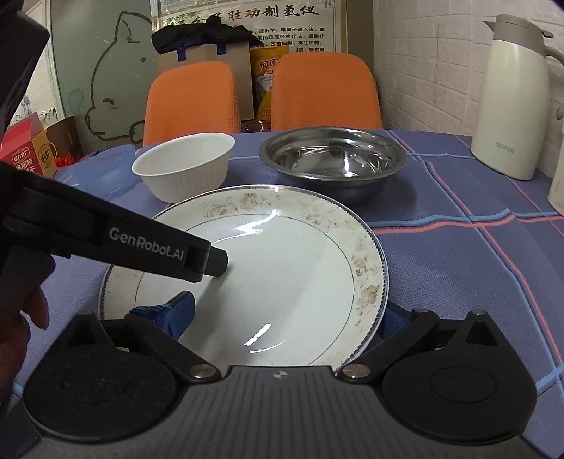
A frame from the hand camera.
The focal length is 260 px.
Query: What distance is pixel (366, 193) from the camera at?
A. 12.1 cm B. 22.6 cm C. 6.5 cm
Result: B. 22.6 cm
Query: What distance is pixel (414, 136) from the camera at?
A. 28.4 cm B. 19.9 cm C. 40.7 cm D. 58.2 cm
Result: C. 40.7 cm
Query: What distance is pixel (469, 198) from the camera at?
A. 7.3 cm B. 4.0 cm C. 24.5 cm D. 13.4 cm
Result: C. 24.5 cm
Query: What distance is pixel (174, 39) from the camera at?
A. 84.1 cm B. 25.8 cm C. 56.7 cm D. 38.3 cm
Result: A. 84.1 cm
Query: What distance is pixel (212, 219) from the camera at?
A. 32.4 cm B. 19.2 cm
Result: B. 19.2 cm
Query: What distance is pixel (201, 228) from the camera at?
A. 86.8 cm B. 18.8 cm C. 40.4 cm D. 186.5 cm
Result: B. 18.8 cm
